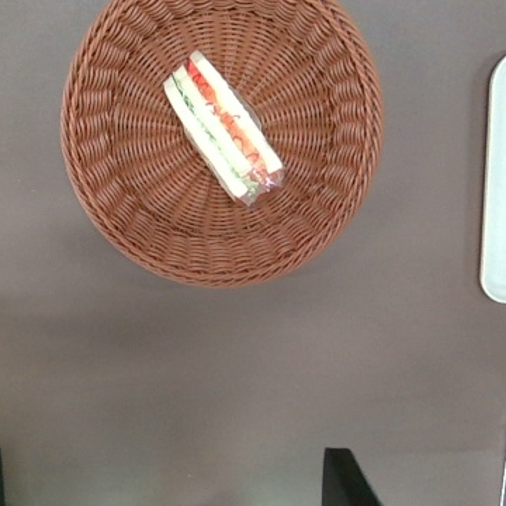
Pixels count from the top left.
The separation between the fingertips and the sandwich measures thirty-five centimetres.
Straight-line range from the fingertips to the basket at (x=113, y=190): forty-one centimetres.
